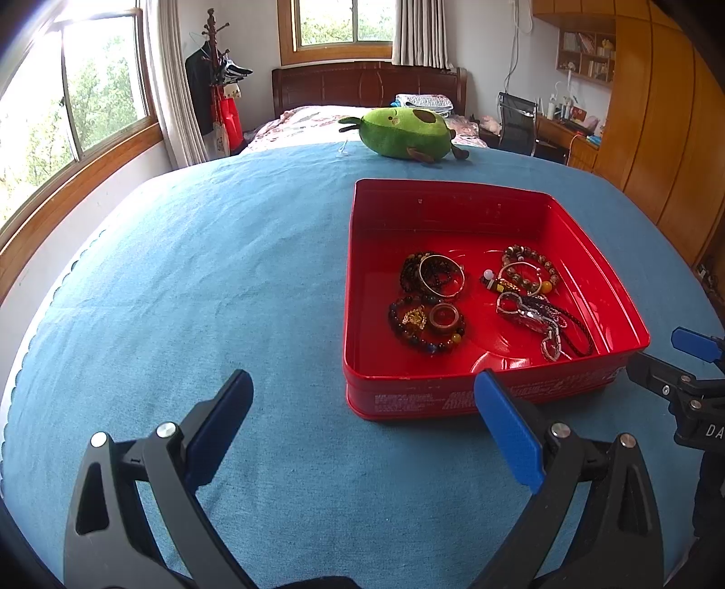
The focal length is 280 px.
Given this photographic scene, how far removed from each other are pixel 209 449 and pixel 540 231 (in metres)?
0.40

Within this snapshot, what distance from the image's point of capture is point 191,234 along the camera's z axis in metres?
0.35

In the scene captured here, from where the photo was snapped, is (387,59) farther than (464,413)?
Yes

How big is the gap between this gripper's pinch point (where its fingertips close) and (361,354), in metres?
0.09

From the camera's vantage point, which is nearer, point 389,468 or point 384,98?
point 389,468

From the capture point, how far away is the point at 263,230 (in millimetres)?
337

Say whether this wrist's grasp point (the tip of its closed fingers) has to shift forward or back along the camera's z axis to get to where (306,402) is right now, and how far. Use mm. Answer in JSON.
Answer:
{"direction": "forward", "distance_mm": 60}

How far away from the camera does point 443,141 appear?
0.45 m

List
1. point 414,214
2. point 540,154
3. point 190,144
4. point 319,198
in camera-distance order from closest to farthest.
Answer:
point 414,214, point 319,198, point 190,144, point 540,154

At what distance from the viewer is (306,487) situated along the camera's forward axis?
14.9cm

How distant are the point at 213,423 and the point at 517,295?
0.813 ft

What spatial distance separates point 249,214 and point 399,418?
13.35 inches

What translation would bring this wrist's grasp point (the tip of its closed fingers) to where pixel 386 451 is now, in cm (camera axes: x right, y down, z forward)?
(1.5, 6.8, 3.6)

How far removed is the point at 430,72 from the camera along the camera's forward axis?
6.135 ft

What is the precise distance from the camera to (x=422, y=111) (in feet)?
1.48

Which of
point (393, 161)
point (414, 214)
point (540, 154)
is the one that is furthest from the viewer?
point (540, 154)

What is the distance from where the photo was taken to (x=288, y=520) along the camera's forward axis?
132 millimetres

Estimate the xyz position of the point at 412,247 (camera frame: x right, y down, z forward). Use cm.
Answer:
(5.5, -5.7, 30.7)

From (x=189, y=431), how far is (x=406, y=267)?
24.1 cm

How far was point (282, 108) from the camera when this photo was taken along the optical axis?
2.11 meters

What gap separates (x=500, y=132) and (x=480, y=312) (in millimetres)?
2494

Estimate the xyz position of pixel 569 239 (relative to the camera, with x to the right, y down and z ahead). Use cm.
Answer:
(23.8, -6.8, 25.4)

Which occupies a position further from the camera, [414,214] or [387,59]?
[387,59]

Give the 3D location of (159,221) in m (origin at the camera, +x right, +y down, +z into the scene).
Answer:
(-0.371, -0.139, 0.392)

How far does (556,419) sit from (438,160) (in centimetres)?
49.4

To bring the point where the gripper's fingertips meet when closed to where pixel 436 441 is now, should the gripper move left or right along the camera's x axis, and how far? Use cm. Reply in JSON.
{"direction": "right", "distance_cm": 5.0}

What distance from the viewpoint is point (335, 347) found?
0.730ft
